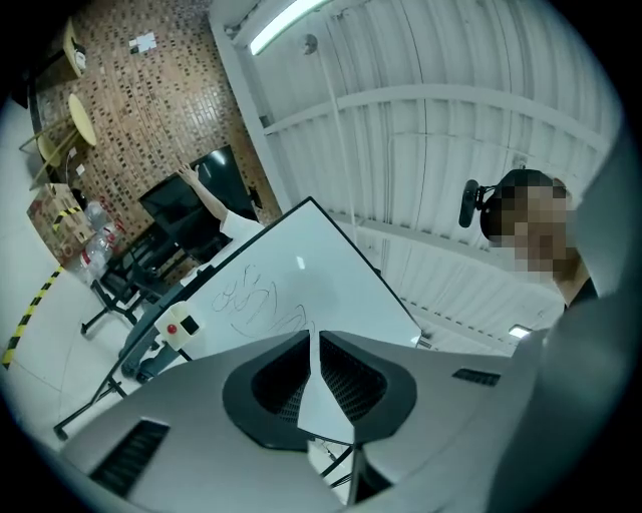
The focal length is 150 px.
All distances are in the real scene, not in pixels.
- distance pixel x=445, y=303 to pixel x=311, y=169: 10 ft
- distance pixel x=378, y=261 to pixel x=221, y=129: 10 ft
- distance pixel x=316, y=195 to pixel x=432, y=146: 6 ft
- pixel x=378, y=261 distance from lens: 8 ft
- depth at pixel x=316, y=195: 8 ft
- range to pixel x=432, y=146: 3 ft
